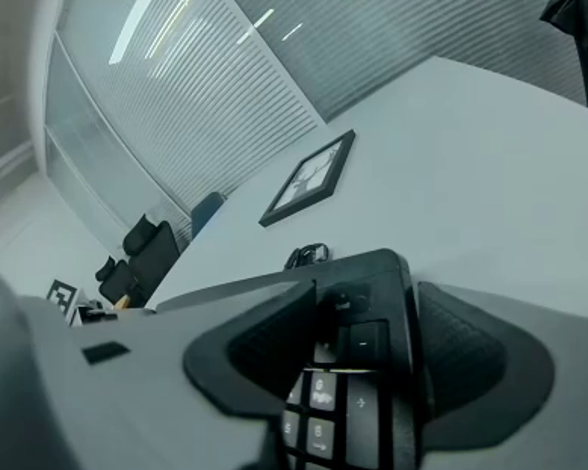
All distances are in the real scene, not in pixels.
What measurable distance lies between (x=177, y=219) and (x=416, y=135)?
1611 mm

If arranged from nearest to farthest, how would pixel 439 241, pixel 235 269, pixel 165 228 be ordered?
pixel 439 241, pixel 235 269, pixel 165 228

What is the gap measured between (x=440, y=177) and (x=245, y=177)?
100.6cm

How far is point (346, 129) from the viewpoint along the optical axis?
18.94 inches

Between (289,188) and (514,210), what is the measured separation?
36.8cm

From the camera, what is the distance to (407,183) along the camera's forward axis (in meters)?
0.18

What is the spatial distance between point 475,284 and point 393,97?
482 mm

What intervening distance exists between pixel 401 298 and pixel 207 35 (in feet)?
3.28

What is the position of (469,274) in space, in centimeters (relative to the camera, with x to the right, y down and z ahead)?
(8.6, 2.6, 9.6)

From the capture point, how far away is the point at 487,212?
0.10m

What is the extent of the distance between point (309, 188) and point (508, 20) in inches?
30.71

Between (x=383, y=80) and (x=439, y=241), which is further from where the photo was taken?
(x=383, y=80)

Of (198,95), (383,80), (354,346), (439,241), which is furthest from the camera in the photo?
(198,95)

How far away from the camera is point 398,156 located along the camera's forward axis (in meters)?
0.23

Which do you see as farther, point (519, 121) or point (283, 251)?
point (283, 251)

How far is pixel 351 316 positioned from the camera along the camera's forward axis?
10.6 centimetres

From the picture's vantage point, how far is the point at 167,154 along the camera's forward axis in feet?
3.83

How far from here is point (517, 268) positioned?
7.6cm

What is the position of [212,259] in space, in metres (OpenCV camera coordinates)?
(-0.169, 0.053, 0.497)

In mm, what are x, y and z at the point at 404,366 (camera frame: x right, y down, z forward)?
(37, 52, 77)

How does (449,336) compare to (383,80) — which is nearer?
(449,336)

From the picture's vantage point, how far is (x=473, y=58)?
393mm

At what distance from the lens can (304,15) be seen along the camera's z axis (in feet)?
1.66
